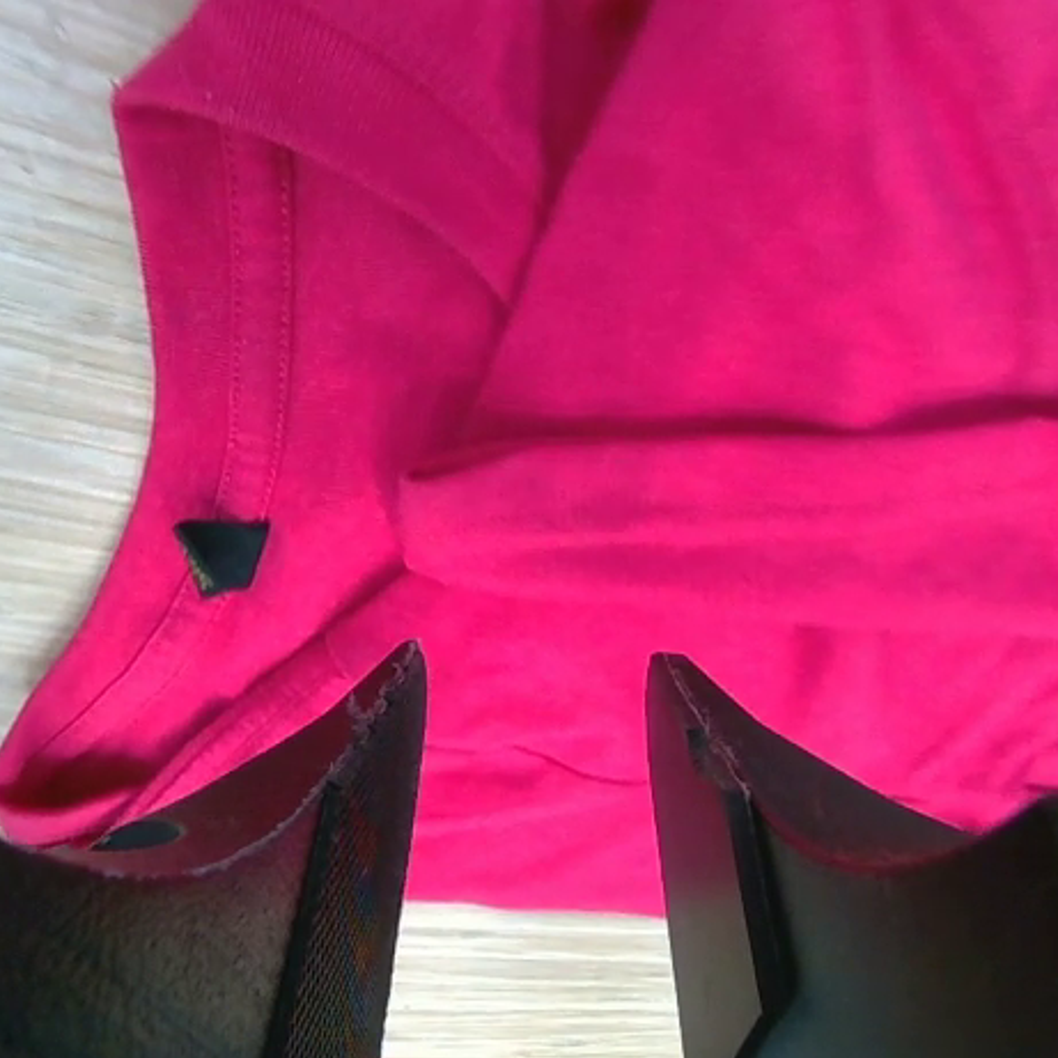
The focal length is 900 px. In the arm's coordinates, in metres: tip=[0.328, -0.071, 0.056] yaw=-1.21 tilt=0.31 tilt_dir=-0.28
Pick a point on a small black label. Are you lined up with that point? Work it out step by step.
Small black label: at (221, 549)
Spot straight below the gripper: (512, 554)
Gap right in the picture: about -0.055 m
Gap up in the picture: about 0.002 m
Picture right, in the arm's axes = (cos(yaw), sin(yaw)) = (cos(-1.21), sin(-1.21)) = (0.353, -0.936)
Picture up, in the arm's axes = (-sin(yaw), cos(yaw)) = (0.936, 0.353)
Move = gap right * picture right + gap up * picture up = -0.055 * (0.353, -0.936) + 0.002 * (0.936, 0.353) = (-0.018, 0.052) m
New position = tip + move = (0.328, -0.071) + (-0.018, 0.052) = (0.310, -0.019) m
Distance to move = sqrt((-0.018)^2 + 0.052^2) = 0.055 m
Lined up (within 0.02 m)? 0.055 >= 0.02, so no
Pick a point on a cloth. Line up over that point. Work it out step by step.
Cloth: at (813, 349)
Spot straight below the gripper: (512, 554)
Gap right in the picture: about 0.057 m
Gap up in the picture: about 0.036 m
Picture right, in the arm's axes = (cos(yaw), sin(yaw)) = (cos(-1.21), sin(-1.21)) = (0.353, -0.936)
Picture up, in the arm's axes = (-sin(yaw), cos(yaw)) = (0.936, 0.353)
Move = gap right * picture right + gap up * picture up = 0.057 * (0.353, -0.936) + 0.036 * (0.936, 0.353) = (0.054, -0.041) m
New position = tip + move = (0.328, -0.071) + (0.054, -0.041) = (0.382, -0.112) m
Distance to move = sqrt(0.054^2 + (-0.041)^2) = 0.068 m
Lined up to begin with (within 0.02 m)? 0.068 >= 0.02, so no
